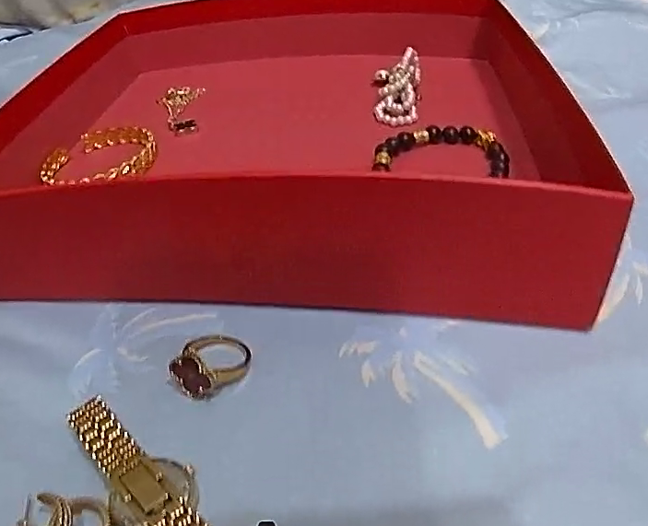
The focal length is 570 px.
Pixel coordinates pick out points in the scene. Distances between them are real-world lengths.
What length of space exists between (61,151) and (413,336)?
21.1 cm

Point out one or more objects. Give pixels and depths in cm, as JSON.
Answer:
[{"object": "gold watch", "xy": [151, 500], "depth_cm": 12.3}, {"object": "red box", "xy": [278, 247], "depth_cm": 16.5}]

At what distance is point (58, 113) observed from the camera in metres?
0.278

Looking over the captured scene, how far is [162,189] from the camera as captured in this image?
155 mm

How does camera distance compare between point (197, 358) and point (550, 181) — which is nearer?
point (197, 358)

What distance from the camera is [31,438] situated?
0.144 meters

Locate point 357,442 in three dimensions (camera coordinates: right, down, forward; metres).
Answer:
(0.009, 0.045, 0.141)

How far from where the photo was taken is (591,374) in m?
0.156

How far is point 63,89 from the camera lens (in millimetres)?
283

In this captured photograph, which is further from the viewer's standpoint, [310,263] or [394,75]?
[394,75]

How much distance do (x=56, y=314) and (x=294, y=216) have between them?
9.5 cm

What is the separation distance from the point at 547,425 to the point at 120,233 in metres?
0.135

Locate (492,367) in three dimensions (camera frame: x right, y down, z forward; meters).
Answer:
(0.050, 0.028, 0.160)

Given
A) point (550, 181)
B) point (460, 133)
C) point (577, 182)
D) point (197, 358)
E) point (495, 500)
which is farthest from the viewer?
point (460, 133)

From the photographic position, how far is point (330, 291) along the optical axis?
17.4 centimetres

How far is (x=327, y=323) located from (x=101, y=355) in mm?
72

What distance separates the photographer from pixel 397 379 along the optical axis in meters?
0.158

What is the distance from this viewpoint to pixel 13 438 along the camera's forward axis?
0.471 feet
